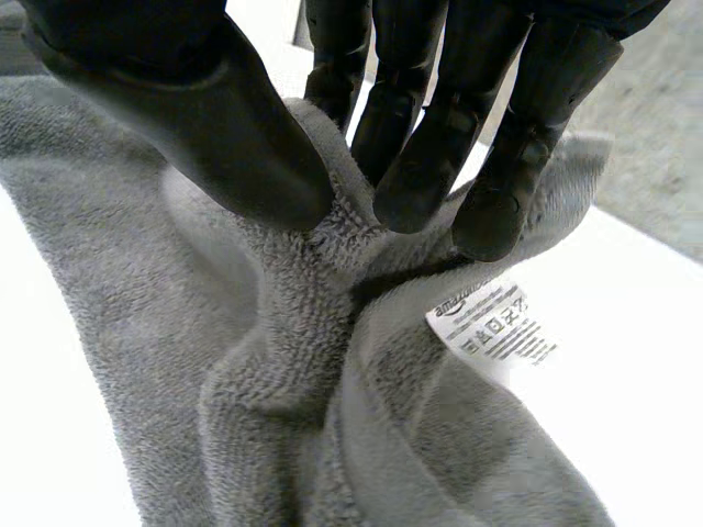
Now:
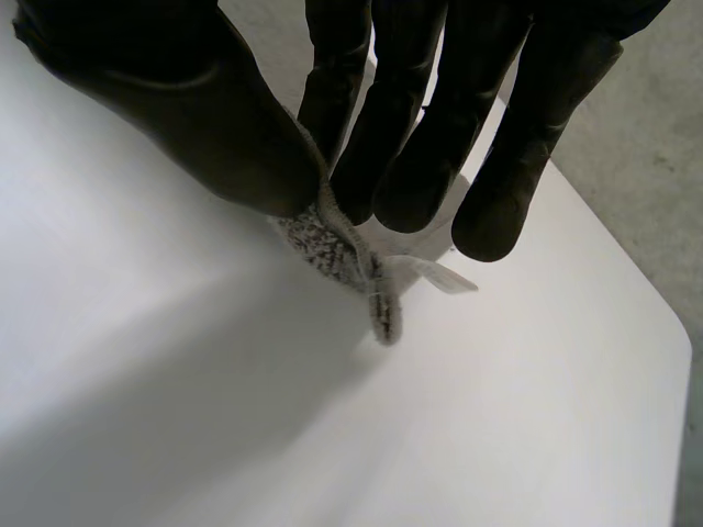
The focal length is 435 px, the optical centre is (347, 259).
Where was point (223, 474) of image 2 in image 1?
out of view
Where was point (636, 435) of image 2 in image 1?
out of view
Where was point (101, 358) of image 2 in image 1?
out of view
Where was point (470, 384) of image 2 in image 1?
out of view
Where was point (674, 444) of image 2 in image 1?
out of view
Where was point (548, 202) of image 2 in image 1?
out of view
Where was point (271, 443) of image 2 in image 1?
out of view
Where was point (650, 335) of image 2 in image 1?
out of view
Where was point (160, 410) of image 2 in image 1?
out of view
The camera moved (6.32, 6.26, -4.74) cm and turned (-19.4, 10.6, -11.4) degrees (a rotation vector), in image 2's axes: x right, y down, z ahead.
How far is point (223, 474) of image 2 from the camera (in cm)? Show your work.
In image 1: out of view, so can't triangulate
Depth by eye ≈ 20.7 cm
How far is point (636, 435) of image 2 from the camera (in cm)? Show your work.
In image 1: out of view, so can't triangulate
Depth by eye ≈ 42.3 cm
